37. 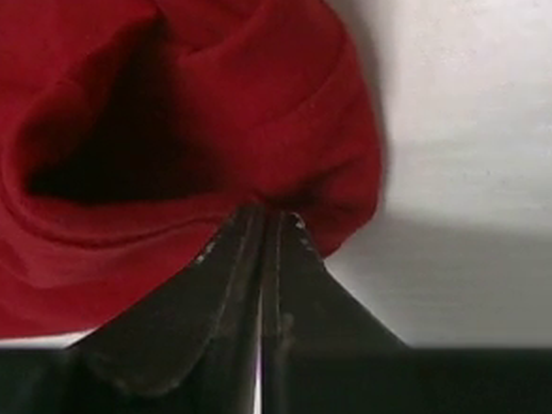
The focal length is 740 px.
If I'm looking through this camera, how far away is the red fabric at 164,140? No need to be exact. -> Approximately 0.18 meters.
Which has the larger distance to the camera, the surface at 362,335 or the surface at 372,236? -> The surface at 372,236.
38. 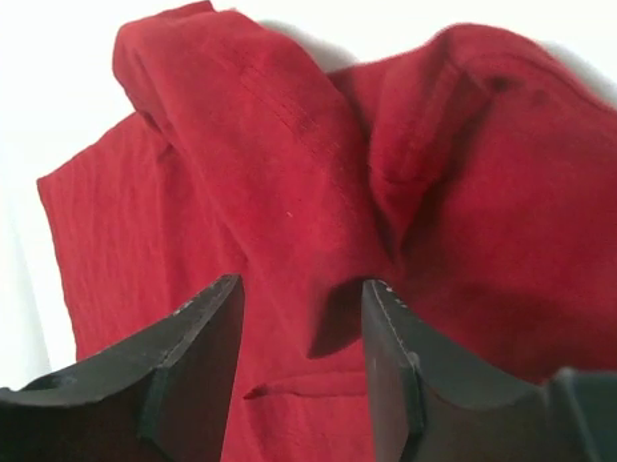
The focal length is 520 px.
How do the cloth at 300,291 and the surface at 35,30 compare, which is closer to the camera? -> The cloth at 300,291.
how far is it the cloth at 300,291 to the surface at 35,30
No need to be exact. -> Approximately 0.48 meters.
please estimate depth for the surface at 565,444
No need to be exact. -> Approximately 0.04 meters.
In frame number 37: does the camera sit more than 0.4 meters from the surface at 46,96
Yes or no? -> No.
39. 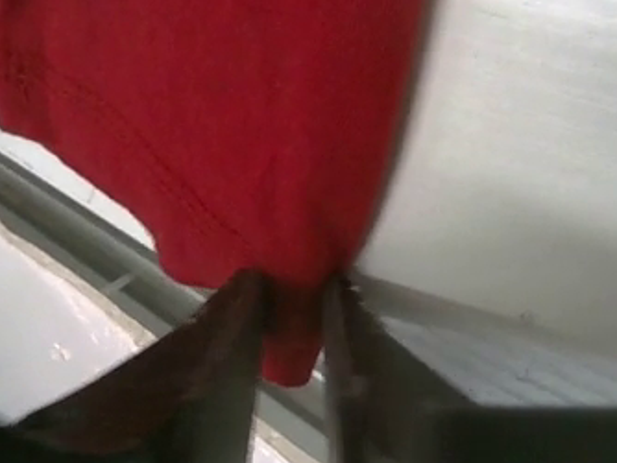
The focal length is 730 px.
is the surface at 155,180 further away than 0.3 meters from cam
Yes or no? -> No.
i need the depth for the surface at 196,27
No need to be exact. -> Approximately 0.14 meters.
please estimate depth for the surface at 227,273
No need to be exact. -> Approximately 0.16 meters.
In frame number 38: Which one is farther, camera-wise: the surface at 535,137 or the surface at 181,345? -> The surface at 535,137.
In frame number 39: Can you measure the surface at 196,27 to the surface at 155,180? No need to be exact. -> Approximately 0.04 meters.
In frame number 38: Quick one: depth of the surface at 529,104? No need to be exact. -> Approximately 0.14 meters.
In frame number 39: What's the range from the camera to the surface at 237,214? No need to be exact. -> Approximately 0.15 meters.
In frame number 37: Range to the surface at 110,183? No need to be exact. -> Approximately 0.19 meters.
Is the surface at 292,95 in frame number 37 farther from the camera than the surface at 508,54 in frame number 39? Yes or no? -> Yes.
